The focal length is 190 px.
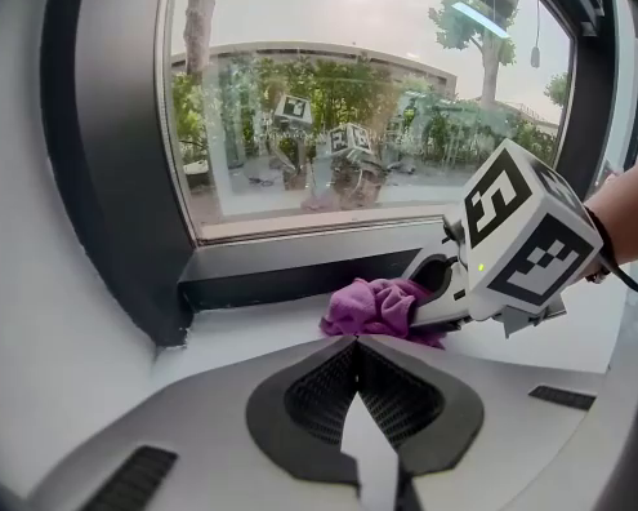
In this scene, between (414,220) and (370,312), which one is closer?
(370,312)

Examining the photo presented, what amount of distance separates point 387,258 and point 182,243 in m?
0.26

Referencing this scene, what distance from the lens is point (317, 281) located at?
241mm

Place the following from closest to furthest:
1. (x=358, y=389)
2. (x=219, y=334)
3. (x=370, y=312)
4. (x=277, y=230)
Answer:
(x=358, y=389) < (x=370, y=312) < (x=219, y=334) < (x=277, y=230)

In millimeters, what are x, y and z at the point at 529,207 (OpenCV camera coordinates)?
(90, -20, 54)

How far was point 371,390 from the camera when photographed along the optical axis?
0.292 ft

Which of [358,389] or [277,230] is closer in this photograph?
[358,389]

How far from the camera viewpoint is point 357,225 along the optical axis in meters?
0.29

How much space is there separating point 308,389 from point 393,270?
0.22m

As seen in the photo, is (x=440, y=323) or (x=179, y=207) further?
(x=179, y=207)

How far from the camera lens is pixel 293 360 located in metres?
0.08

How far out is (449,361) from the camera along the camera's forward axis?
0.06m

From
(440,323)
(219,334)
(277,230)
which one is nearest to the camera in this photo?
(440,323)

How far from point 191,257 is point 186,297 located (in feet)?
0.18

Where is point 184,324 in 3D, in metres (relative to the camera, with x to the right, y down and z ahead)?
(-0.156, 0.080, 0.205)

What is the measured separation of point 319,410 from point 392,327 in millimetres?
120

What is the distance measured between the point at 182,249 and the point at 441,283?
11.84 inches

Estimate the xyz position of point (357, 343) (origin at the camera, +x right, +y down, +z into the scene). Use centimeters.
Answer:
(2.0, 4.9, 10.1)

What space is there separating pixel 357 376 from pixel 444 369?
0.06 m

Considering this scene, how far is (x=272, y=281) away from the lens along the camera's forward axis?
0.23 metres

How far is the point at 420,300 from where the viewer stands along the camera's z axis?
16.0cm

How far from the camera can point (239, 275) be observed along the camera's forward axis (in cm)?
21.6

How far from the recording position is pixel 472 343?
178mm
